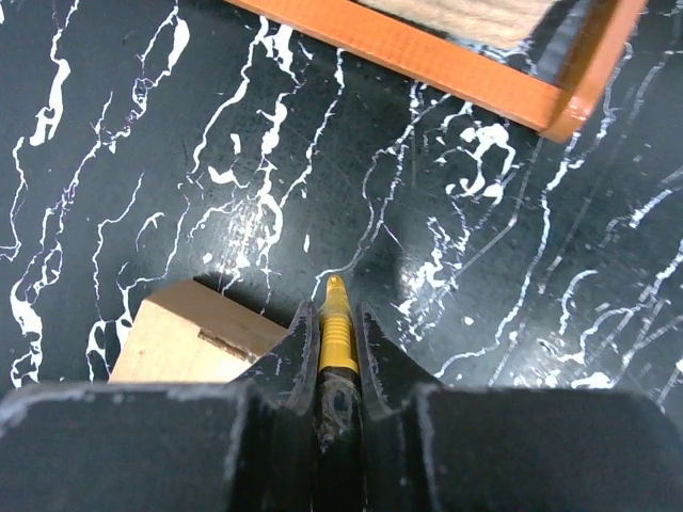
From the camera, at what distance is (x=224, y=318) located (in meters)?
0.21

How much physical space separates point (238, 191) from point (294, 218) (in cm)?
3.5

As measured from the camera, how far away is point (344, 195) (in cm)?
23.6

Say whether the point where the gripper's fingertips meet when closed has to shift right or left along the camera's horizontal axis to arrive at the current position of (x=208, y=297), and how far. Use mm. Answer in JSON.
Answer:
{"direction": "left", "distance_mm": 74}

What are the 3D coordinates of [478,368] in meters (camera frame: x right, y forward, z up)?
(0.077, 0.241, -0.063)

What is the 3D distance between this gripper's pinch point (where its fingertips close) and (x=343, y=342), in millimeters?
37

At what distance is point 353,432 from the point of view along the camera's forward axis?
8.8 cm

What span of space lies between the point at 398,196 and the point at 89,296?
0.638 feet

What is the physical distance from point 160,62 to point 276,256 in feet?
0.42

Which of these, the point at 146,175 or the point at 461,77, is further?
the point at 146,175

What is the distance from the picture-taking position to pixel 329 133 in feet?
0.76

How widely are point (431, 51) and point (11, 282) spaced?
0.908ft

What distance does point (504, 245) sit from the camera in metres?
0.23

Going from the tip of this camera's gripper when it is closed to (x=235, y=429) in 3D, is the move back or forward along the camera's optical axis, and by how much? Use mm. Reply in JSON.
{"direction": "back", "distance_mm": 112}

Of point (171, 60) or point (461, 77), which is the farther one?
point (171, 60)

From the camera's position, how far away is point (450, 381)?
243 millimetres

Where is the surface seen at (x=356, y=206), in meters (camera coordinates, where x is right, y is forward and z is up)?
(0.006, 0.236, 0.030)

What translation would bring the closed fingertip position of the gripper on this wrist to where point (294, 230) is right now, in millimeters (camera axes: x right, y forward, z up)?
(-28, 90, 36)

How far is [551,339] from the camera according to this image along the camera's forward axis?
0.778 feet

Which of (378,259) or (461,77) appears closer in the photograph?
(461,77)

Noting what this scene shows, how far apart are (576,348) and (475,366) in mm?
58

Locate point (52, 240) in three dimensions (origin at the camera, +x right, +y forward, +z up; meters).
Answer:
(-0.176, 0.249, 0.012)

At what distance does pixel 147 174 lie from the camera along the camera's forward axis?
0.790ft

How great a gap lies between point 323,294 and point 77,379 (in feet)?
0.54

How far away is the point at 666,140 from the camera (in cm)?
22.2
